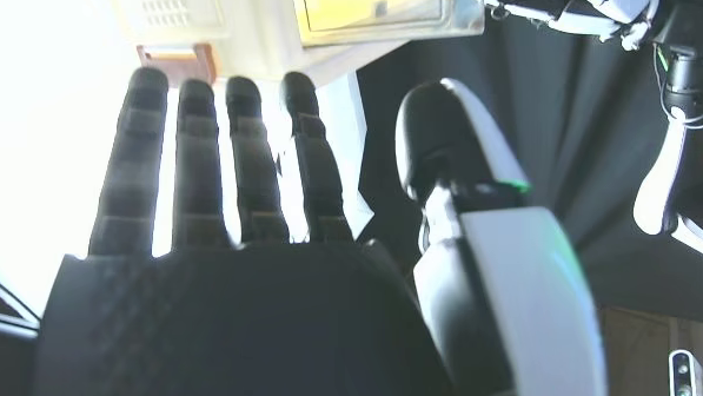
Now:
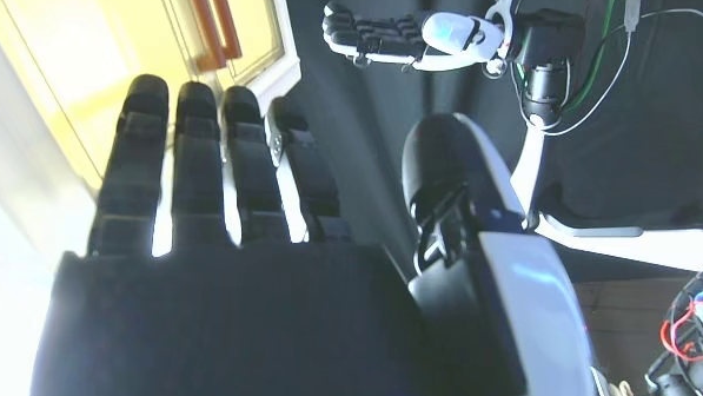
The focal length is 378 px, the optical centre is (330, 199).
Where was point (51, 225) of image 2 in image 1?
[282, 39]
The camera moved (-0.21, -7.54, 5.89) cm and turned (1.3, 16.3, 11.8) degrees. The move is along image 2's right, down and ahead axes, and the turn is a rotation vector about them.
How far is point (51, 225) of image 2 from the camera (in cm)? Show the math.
Same point in image 1: (282, 39)
Lens distortion: too large to triangulate
Depth ≈ 12.1 cm
